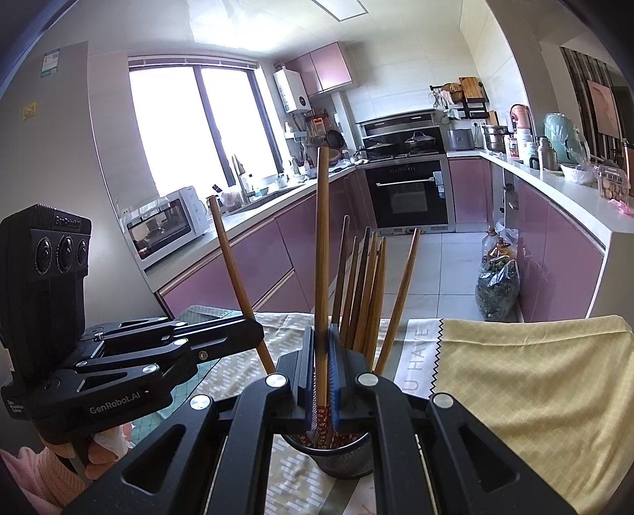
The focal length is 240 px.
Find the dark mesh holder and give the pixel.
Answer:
(344,456)

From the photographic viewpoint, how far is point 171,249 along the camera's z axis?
0.923 meters

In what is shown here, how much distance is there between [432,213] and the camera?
2.144 metres

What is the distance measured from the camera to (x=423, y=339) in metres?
0.303

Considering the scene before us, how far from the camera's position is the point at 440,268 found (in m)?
1.705

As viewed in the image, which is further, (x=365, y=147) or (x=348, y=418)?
(x=365, y=147)

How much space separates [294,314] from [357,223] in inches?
79.94

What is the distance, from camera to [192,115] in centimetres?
139.6

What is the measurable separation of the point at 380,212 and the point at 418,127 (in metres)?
1.070

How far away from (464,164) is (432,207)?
1.816ft

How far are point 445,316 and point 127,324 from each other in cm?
145.7

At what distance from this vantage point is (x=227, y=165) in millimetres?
1748

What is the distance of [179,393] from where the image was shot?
1.082 ft

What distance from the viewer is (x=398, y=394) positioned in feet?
0.228

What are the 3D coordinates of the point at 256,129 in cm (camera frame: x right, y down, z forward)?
(-62.0, -144.4, 206.2)

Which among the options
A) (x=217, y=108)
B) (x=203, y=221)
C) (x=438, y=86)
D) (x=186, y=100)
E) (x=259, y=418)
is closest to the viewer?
(x=259, y=418)

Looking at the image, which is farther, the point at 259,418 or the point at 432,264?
the point at 432,264

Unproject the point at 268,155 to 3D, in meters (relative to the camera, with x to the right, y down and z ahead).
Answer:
(-0.516, -1.216, 2.249)
